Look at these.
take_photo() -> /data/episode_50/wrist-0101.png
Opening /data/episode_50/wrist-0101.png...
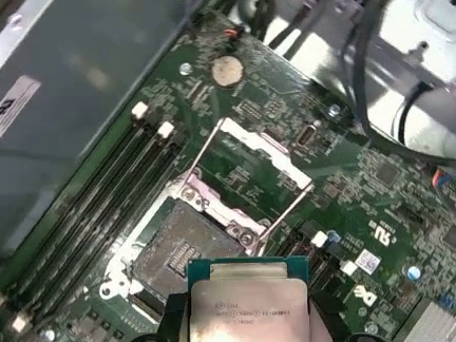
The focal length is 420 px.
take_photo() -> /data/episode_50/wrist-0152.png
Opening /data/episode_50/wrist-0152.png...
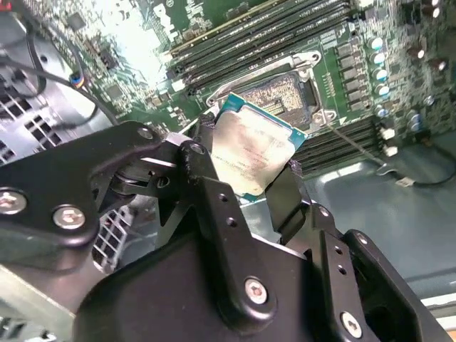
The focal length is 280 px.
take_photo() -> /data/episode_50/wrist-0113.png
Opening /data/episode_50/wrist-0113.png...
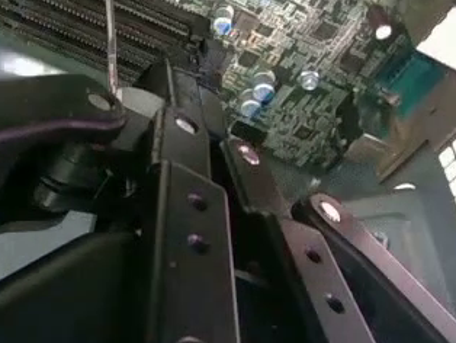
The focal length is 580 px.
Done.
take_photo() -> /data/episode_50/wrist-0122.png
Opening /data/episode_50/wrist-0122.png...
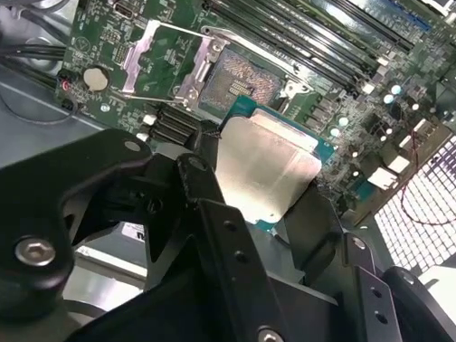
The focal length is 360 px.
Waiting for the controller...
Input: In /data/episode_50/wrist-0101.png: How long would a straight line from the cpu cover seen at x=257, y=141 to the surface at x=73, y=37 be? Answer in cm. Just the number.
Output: 14.0
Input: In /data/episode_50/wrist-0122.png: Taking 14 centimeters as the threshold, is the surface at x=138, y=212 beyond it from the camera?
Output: No
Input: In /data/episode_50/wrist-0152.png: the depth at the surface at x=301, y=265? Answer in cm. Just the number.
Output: 8.8
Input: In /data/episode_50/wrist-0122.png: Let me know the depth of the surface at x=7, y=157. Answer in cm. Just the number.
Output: 25.4
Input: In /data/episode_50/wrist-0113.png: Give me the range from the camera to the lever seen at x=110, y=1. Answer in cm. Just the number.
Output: 19.5
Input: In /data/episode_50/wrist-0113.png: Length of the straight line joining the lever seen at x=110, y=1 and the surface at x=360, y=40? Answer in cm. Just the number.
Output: 9.0
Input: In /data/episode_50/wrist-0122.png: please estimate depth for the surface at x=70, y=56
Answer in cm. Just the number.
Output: 30.5
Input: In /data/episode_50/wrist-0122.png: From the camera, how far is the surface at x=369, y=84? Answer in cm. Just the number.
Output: 28.7
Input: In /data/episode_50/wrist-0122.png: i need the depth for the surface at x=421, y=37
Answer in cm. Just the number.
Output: 28.3
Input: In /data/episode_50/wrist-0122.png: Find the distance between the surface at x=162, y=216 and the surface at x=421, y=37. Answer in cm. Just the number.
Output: 27.4
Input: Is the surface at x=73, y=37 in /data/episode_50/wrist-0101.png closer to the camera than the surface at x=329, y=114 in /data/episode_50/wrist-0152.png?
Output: Yes
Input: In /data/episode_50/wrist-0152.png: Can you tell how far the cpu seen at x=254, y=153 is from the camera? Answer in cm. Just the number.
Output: 14.4
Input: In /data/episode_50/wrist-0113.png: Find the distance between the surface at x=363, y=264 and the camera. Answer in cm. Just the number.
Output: 11.2
